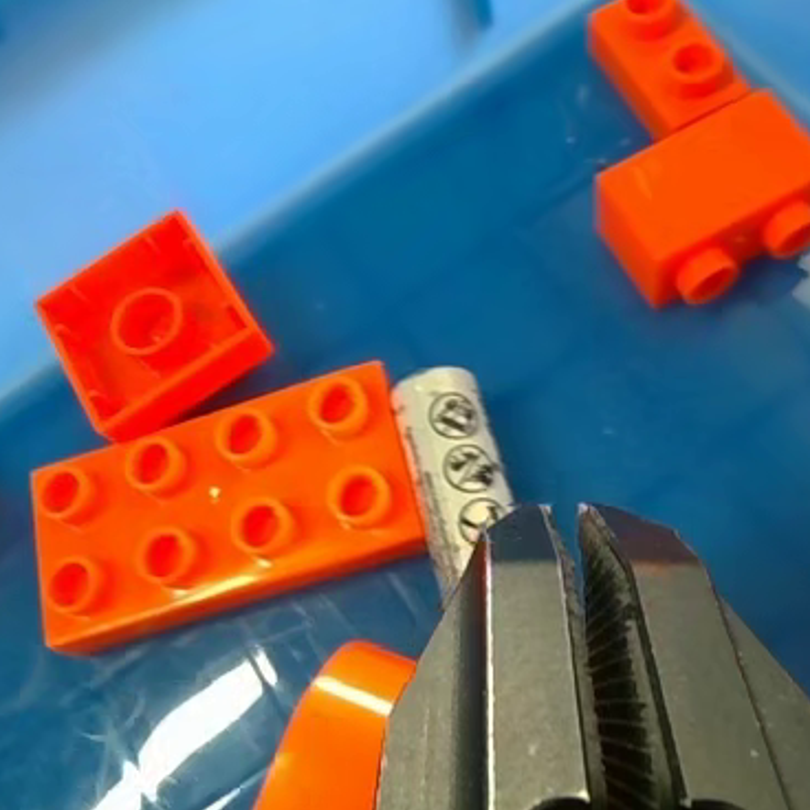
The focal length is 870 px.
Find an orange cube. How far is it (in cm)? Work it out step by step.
Pixel: (731, 185)
Opposite edges: (680, 132), (748, 258)
Apparent span = √((748 - 680)² + (258 - 132)²) = 143 px
Real span ≈ 2.3 cm
Distance from the camera = focal length · real span / apparent span = 870 · 2.3 / 143 = 14.0 cm
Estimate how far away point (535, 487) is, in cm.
13.9
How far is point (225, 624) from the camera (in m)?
0.139
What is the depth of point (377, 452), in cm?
13.4
